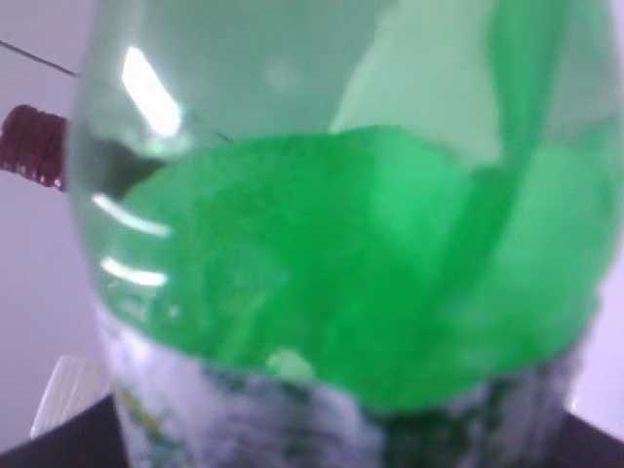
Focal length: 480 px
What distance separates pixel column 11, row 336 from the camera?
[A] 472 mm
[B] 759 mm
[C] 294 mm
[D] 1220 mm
[A]
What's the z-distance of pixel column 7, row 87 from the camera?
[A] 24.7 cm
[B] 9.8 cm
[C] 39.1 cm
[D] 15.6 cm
[C]
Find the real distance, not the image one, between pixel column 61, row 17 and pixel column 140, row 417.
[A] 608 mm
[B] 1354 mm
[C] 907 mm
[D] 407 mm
[D]
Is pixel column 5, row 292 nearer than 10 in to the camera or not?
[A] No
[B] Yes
[A]
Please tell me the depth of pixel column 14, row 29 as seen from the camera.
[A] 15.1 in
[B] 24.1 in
[A]
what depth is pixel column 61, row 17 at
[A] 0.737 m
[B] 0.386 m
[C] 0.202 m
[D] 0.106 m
[B]
